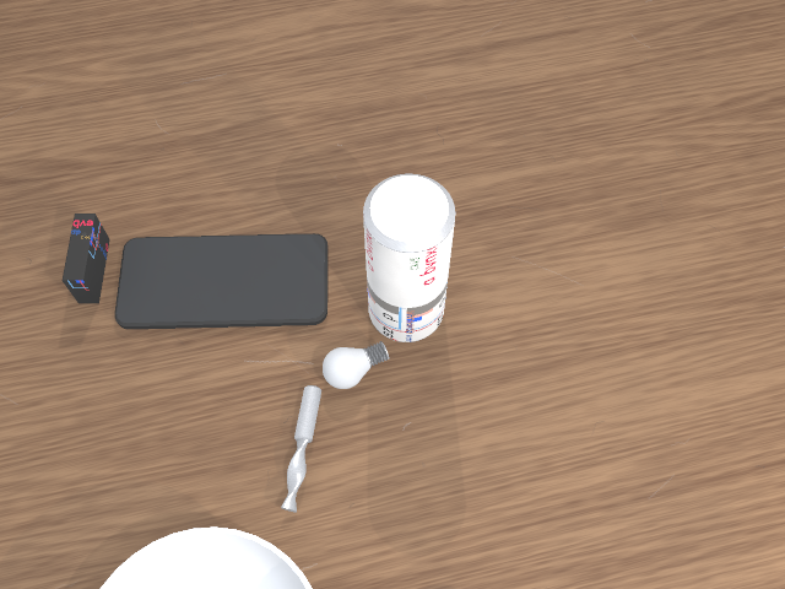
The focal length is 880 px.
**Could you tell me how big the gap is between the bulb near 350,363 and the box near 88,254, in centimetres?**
16.9 cm.

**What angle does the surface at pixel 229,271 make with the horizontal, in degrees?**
0 degrees.

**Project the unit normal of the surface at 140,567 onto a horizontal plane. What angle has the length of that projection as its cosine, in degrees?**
23 degrees.

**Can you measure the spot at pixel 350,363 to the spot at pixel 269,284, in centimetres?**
9.3 cm.

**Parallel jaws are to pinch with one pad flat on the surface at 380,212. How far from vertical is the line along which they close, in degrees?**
0 degrees.

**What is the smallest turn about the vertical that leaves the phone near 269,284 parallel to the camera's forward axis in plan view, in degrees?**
89 degrees.

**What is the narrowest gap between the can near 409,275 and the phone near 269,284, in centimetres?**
2.9 cm.

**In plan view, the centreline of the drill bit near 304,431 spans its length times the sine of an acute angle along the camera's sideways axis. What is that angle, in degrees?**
8 degrees.

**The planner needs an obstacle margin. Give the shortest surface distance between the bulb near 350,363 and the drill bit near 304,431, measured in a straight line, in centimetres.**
0.7 cm.

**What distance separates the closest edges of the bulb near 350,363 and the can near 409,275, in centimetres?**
0.9 cm.

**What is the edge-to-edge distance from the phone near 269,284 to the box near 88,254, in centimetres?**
1.3 cm.

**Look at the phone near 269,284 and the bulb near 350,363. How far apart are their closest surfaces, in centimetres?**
2.9 cm.

